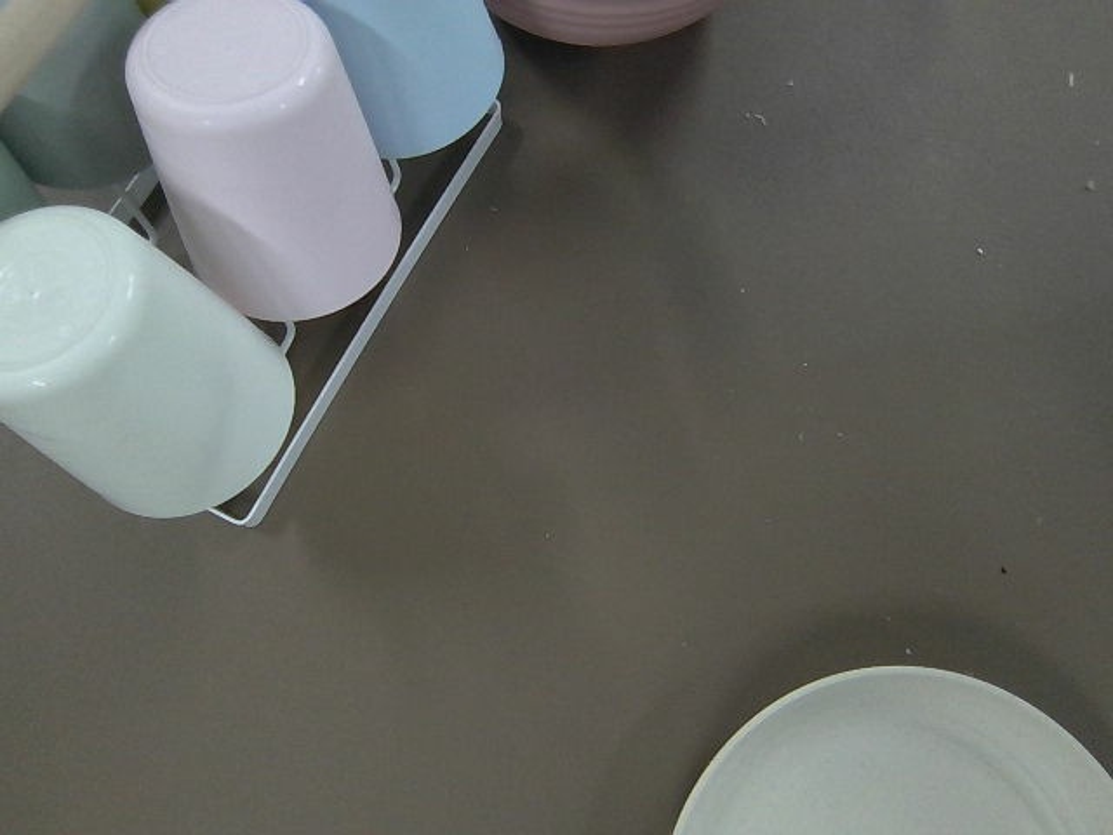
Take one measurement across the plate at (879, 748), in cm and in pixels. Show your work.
Real size ≈ 14.8 cm
Edges: (720, 750), (1086, 750)
Size in pixels = 1086 − 720 = 366 px
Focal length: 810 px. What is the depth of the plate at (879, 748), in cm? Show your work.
Depth = focal length × real size / size in pixels = 810 × 14.8 / 366 = 32.8 cm
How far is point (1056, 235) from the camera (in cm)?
39.5
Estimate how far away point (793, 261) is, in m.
0.39
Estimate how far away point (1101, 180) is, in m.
0.40
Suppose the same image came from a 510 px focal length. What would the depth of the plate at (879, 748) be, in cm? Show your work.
Depth = focal length × real size / size in pixels = 510 × 14.8 / 366 = 20.6 cm
